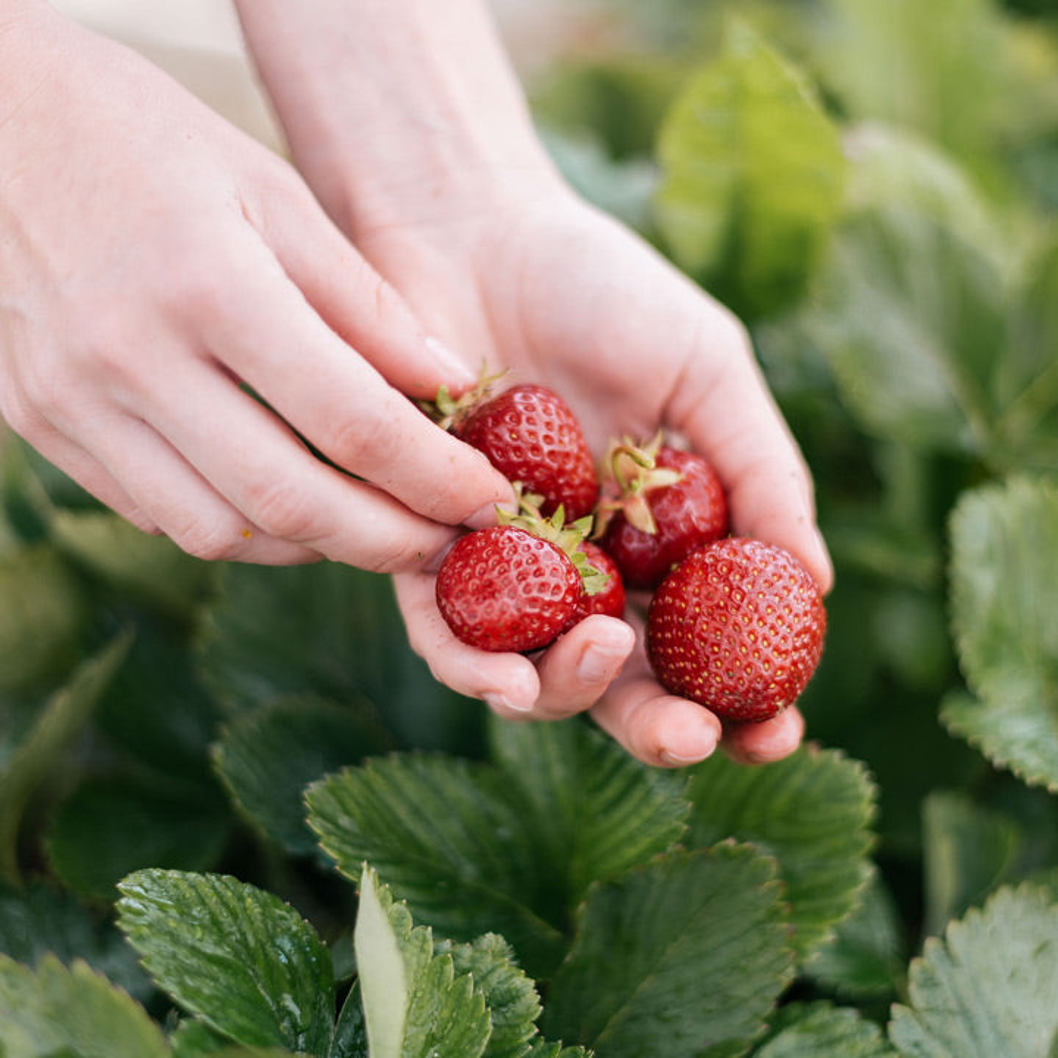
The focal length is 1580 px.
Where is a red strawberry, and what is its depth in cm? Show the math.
Location: (736, 629)
Edges: (697, 701), (781, 548)
Apparent span = sqrt((781 - 697)^2 + (701 - 548)^2) = 175 px
Actual span: about 3.4 cm
Depth = focal length * actual span / apparent span = 1580 * 3.4 / 175 = 30.7 cm
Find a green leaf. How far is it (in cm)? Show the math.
Location: (748, 178)
Edges: (742, 25), (751, 316)
Apparent span = sqrt((751 - 742)^2 + (316 - 25)^2) = 291 px
Actual span: about 7.6 cm
Depth = focal length * actual span / apparent span = 1580 * 7.6 / 291 = 41.3 cm
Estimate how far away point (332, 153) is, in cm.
36.8
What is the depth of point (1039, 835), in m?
0.379
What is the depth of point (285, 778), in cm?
33.1
